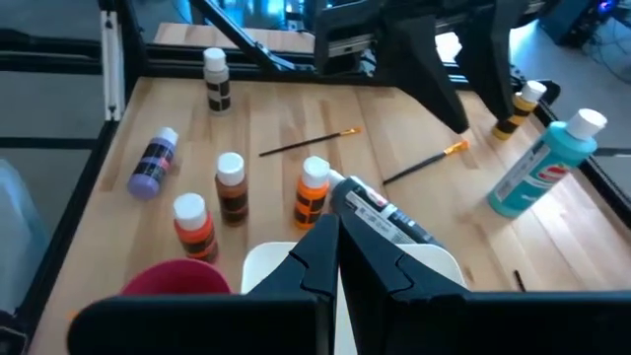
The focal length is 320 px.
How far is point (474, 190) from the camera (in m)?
0.467
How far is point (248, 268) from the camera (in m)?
0.273
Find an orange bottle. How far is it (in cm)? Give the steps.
Location: (312, 191)
Edge pixels: (297, 189), (326, 196)
Size in pixels = √((326 − 297)² + (196 − 189)²) = 30 px
Real size ≈ 3.2 cm
Distance = focal length × real size / size in pixels = 320 × 3.2 / 30 = 34.1 cm
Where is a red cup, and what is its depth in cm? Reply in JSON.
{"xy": [180, 276], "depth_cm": 22.2}
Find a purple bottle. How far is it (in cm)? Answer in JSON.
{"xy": [152, 168], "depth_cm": 38.2}
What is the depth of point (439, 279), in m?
0.064
